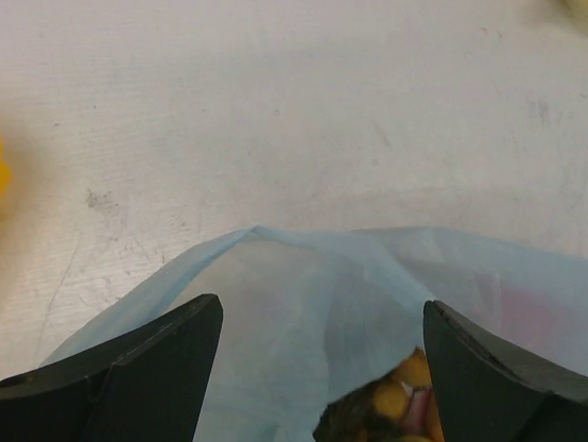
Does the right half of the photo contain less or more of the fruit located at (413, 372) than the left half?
More.
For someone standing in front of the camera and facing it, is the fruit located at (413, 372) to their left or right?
Left.
